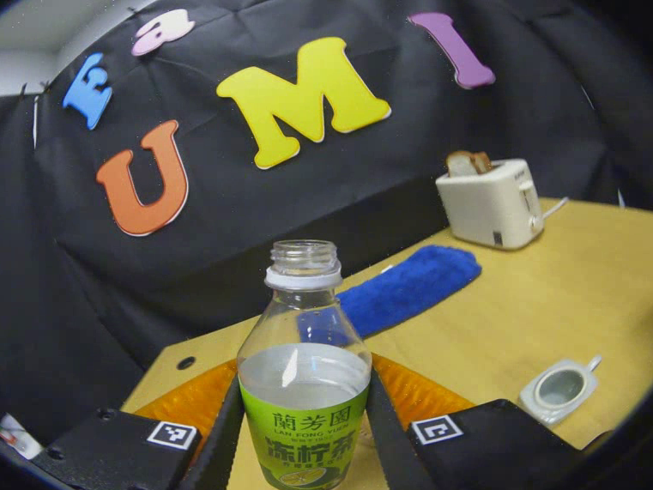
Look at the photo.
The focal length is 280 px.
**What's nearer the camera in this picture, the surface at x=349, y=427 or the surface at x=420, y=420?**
The surface at x=420, y=420.

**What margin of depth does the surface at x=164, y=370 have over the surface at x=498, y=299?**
5.2 inches.

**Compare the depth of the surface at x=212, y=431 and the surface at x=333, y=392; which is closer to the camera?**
The surface at x=212, y=431.

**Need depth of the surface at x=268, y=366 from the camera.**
3.8 inches.

